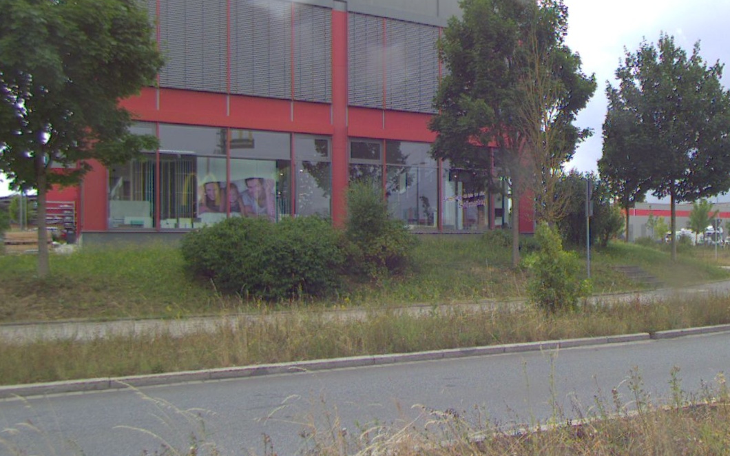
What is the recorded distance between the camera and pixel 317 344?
9459 millimetres

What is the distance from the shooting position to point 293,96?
24.9 m

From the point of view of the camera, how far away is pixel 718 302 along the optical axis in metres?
12.6

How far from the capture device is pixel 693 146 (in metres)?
23.5

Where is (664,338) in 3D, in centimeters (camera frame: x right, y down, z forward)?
(490, 174, 1060)

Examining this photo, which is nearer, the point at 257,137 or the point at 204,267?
the point at 204,267

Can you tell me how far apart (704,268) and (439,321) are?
1677cm

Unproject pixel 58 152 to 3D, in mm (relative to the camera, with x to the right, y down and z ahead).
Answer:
(-6522, -1557, 15633)

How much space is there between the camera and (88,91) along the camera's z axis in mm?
14337

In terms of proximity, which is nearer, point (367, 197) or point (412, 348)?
point (412, 348)

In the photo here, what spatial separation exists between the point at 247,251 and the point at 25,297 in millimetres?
4302

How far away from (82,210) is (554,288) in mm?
15888

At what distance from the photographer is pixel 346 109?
25666mm

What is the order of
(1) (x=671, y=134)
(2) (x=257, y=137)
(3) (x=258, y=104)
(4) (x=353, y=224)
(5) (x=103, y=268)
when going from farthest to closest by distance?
1. (2) (x=257, y=137)
2. (3) (x=258, y=104)
3. (1) (x=671, y=134)
4. (4) (x=353, y=224)
5. (5) (x=103, y=268)

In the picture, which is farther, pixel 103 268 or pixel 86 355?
pixel 103 268

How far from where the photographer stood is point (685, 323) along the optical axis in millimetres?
11813

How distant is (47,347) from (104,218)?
14.8 meters

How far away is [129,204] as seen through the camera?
23585 millimetres

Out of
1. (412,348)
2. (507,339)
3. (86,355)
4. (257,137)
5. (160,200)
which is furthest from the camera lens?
(257,137)

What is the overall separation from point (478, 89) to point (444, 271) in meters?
5.18

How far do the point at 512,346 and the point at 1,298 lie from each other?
1012cm

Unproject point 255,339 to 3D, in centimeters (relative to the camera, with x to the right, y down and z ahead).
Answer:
(-149, 149, 968)

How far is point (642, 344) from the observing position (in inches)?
393
